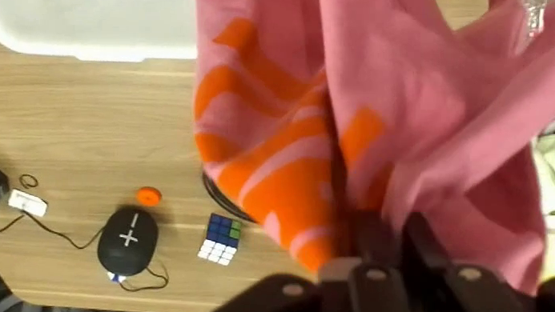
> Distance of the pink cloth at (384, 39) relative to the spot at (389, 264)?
approx 7.6 centimetres
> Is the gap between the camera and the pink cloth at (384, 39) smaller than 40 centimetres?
Yes
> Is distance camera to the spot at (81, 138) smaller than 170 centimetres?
Yes
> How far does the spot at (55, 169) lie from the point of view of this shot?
Somewhere near 101.3 centimetres.
